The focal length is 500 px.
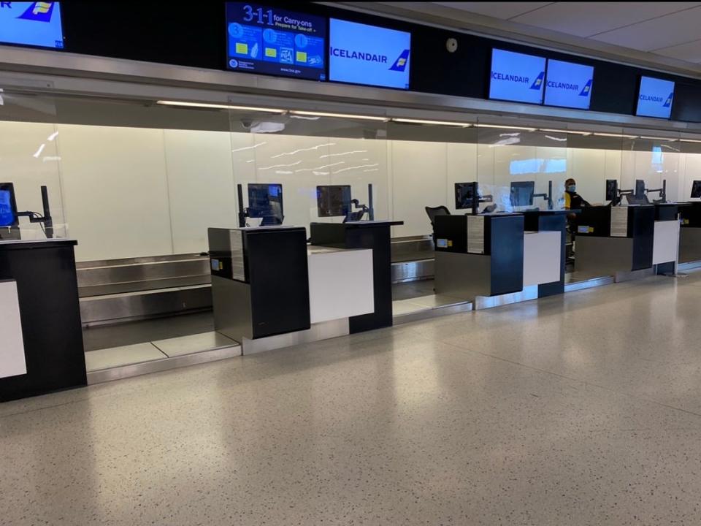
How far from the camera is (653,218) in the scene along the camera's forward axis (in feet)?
24.2

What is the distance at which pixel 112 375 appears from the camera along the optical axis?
3783 millimetres

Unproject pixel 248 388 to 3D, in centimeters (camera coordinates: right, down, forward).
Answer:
(-72, 89, 354)

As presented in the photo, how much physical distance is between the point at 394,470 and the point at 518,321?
329cm

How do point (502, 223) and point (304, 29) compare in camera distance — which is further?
point (502, 223)

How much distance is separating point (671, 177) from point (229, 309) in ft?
25.1

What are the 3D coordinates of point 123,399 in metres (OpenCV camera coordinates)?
(-1.55, 0.93, 3.39)

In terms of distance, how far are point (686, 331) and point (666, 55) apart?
185 inches

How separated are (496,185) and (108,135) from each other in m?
5.40

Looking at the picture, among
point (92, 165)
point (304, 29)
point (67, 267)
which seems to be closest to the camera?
point (67, 267)

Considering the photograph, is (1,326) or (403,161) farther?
(403,161)

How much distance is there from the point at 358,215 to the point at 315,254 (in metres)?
0.82

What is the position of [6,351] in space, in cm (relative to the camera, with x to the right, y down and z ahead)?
(-224, 58, 325)

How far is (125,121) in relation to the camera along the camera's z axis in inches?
240

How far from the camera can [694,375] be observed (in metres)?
3.53

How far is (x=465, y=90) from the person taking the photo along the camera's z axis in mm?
5895

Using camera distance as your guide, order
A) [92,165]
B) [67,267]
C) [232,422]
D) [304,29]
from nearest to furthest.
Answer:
[232,422]
[67,267]
[304,29]
[92,165]

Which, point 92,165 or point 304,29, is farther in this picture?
point 92,165

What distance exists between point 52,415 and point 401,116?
4565mm

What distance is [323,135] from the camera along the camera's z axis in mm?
5254

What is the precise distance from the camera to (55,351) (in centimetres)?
350

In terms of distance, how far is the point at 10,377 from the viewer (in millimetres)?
3373

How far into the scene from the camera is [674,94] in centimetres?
825
